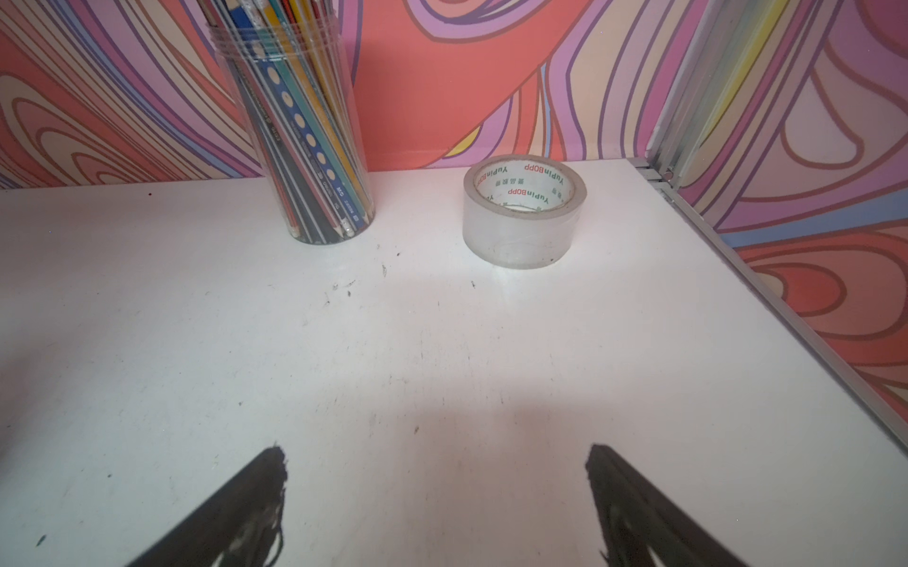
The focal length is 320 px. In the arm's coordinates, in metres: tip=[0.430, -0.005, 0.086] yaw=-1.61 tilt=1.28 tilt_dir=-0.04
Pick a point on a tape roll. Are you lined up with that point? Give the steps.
Tape roll: pixel (525, 193)
Spot straight below the gripper: (441, 527)
Offset right in the image ≈ 0.081 m
Offset up in the image ≈ 0.246 m
Image right, in the arm's axes = (cos(yaw), sin(yaw)) = (cos(-1.61), sin(-1.61)) = (-0.039, -0.999)
Image up, in the arm's axes = (-sin(yaw), cos(yaw)) = (0.999, -0.039)
Move = offset right × image right + offset up × image up = 0.081 × (-0.039, -0.999) + 0.246 × (0.999, -0.039) = (0.243, -0.091) m
Goal = tip + move = (0.430, -0.005) + (0.243, -0.091) = (0.673, -0.096) m
Distance to move = √(0.243² + (-0.091)²) = 0.259 m
Lined up (within 0.02 m)? 0.259 ≥ 0.02, so no
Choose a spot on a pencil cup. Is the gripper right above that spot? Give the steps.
Pencil cup: pixel (282, 64)
Spot straight below the gripper: (441, 527)
Offset right in the image ≈ -0.100 m
Offset up in the image ≈ 0.200 m
Image right, in the arm's axes = (cos(yaw), sin(yaw)) = (cos(-1.61), sin(-1.61)) = (-0.039, -0.999)
Image up, in the arm's axes = (-sin(yaw), cos(yaw)) = (0.999, -0.039)
Move = offset right × image right + offset up × image up = -0.100 × (-0.039, -0.999) + 0.200 × (0.999, -0.039) = (0.204, 0.092) m
Goal = tip + move = (0.430, -0.005) + (0.204, 0.092) = (0.634, 0.087) m
Distance to move = √(0.204² + 0.092²) = 0.224 m
Lined up (within 0.02 m)? 0.224 ≥ 0.02, so no
